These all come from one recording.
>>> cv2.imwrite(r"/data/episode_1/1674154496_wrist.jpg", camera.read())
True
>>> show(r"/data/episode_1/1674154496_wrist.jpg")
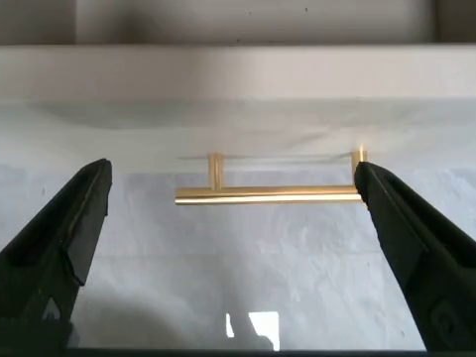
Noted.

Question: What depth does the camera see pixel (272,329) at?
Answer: Pixel (272,329) sits about 67.5 cm away.

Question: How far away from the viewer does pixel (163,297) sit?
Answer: Roughly 66.3 cm.

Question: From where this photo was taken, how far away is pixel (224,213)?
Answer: It's roughly 67.6 cm from the lens.

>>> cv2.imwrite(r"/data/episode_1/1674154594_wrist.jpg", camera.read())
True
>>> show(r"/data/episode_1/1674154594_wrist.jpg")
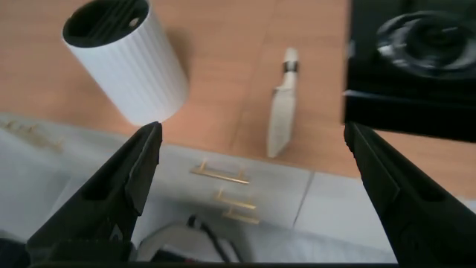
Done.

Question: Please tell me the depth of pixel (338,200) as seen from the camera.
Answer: Approximately 57.5 cm.

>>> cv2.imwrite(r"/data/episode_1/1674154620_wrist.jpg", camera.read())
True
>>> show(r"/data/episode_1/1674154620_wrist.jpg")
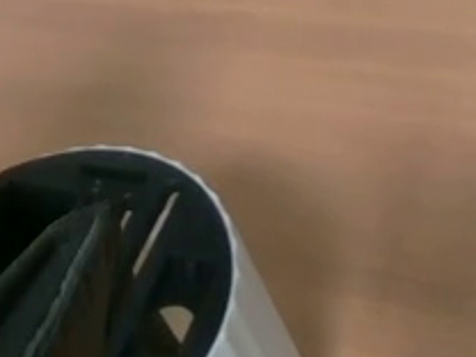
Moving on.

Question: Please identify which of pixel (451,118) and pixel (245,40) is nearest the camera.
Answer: Pixel (451,118), by the look of it.

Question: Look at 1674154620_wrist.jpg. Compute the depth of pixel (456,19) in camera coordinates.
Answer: The depth is 61.6 cm.

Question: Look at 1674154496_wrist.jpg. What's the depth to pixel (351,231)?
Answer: The depth is 67.6 cm.

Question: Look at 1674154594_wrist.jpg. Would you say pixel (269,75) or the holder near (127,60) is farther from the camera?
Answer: Pixel (269,75) lies farther out.

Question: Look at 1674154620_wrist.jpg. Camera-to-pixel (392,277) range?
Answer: About 50.4 cm.

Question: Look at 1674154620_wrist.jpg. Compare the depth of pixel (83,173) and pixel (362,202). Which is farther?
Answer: Pixel (362,202) is further.

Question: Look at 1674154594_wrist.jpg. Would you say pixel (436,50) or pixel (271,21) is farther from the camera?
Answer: It would be pixel (271,21).

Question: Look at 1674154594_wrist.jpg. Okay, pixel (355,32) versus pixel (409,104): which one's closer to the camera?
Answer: Looks like pixel (409,104).

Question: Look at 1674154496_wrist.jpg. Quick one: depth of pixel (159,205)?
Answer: Maybe 65.9 cm.

